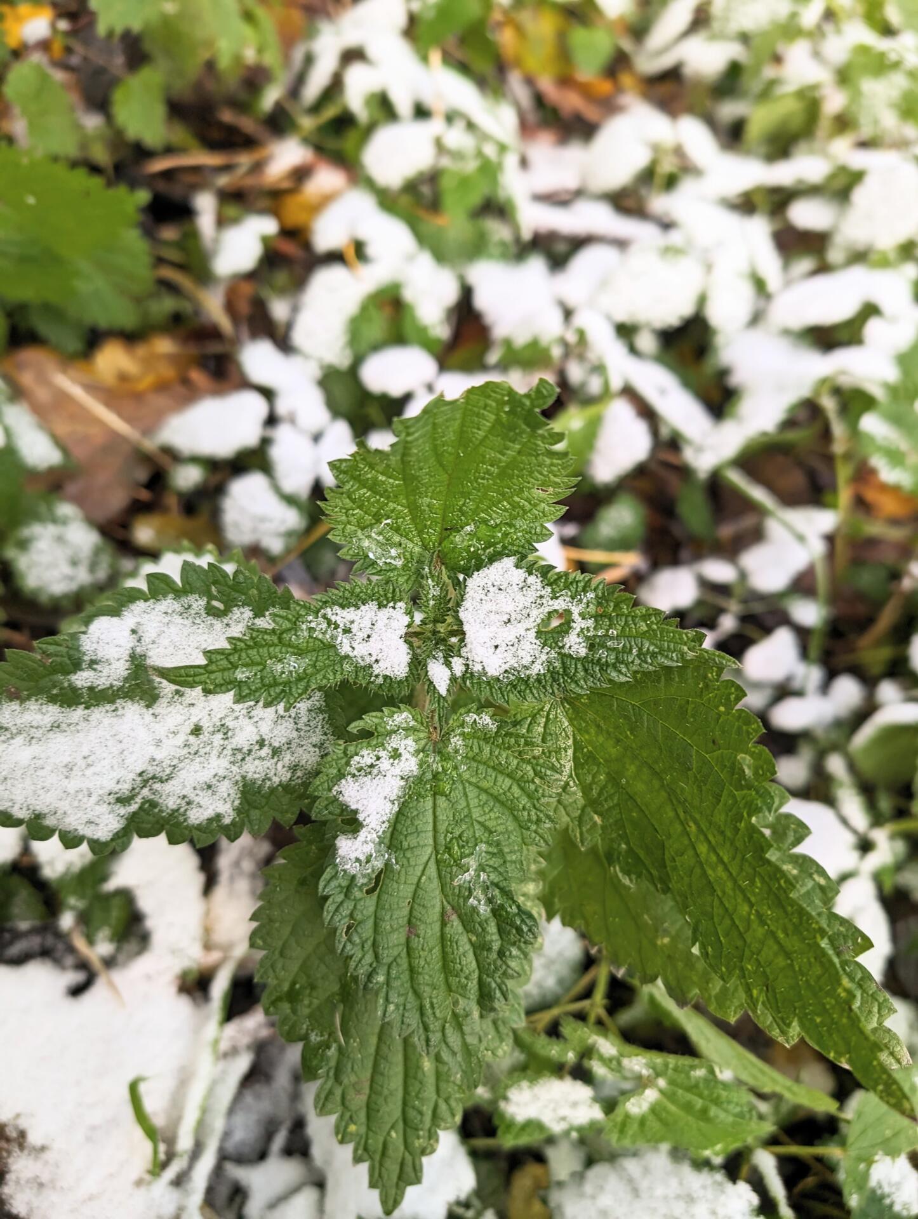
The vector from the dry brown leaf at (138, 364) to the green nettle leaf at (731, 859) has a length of 20 cm.
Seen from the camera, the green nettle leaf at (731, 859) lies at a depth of 16 cm.
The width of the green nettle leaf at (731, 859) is 4 cm.
